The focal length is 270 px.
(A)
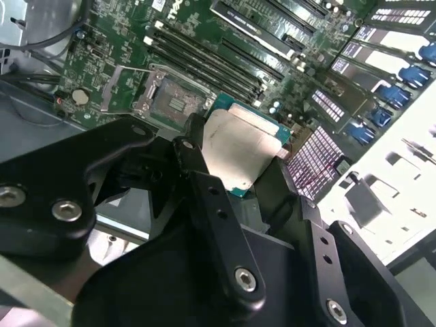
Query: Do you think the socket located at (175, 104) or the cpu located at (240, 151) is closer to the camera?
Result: cpu
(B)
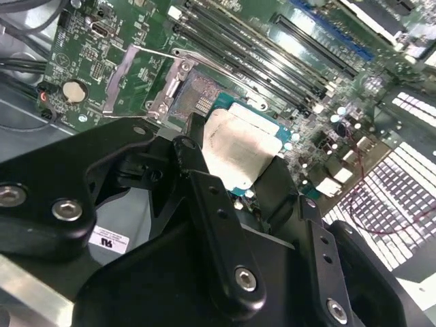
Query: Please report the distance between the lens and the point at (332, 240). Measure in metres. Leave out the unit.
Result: 0.098
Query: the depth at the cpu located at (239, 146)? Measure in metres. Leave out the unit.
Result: 0.148
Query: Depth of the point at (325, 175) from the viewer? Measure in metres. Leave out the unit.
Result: 0.278
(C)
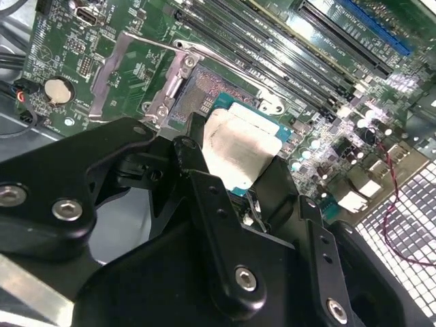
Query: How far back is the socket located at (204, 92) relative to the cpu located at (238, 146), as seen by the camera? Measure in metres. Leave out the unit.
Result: 0.067
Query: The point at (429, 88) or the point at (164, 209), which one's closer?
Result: point at (164, 209)
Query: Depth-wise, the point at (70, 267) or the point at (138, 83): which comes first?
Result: point at (70, 267)
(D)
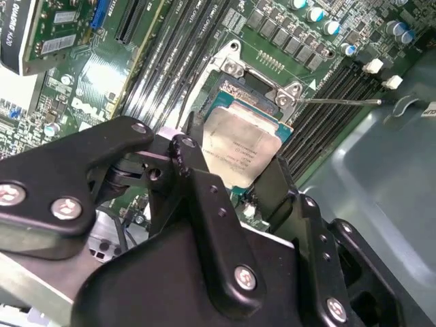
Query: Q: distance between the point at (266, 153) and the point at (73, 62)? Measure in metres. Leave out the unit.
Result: 0.152
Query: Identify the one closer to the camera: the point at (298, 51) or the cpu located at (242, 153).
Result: cpu located at (242, 153)
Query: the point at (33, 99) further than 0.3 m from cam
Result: no
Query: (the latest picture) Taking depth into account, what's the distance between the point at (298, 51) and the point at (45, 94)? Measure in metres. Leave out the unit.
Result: 0.190
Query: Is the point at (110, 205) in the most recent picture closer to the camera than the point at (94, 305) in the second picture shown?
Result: no
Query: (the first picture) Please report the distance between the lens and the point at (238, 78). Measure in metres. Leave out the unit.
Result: 0.340
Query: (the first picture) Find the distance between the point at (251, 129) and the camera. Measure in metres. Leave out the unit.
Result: 0.142
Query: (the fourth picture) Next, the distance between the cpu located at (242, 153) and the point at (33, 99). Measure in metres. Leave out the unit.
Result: 0.164
